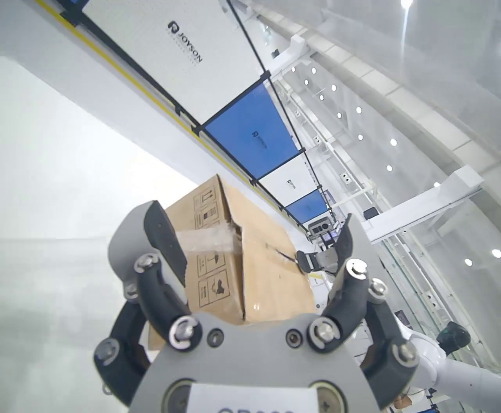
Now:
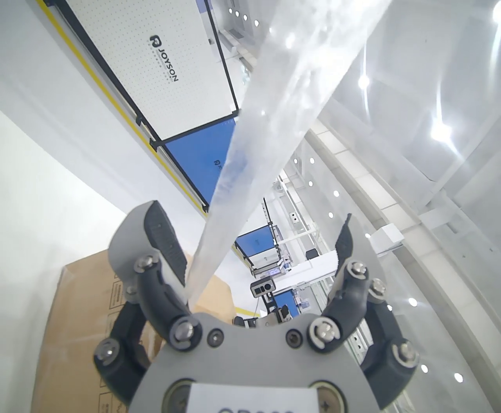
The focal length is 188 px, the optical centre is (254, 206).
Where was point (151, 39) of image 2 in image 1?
[169, 26]
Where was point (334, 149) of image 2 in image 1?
[384, 90]
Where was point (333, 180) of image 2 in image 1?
[388, 127]
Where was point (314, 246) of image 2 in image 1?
[372, 204]
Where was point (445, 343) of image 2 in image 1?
out of view
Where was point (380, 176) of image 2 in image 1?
[446, 111]
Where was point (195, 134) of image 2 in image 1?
[229, 110]
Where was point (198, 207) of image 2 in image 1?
[246, 181]
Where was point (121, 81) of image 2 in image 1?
[154, 77]
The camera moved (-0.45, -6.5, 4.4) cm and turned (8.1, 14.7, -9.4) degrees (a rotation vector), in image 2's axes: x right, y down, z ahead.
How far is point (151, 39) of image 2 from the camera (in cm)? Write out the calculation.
In image 1: (169, 26)
Lens distortion: too large to triangulate
Depth ≈ 152.5 cm
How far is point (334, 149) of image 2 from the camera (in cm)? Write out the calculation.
In image 1: (384, 90)
Lens distortion: too large to triangulate
Depth ≈ 592.0 cm
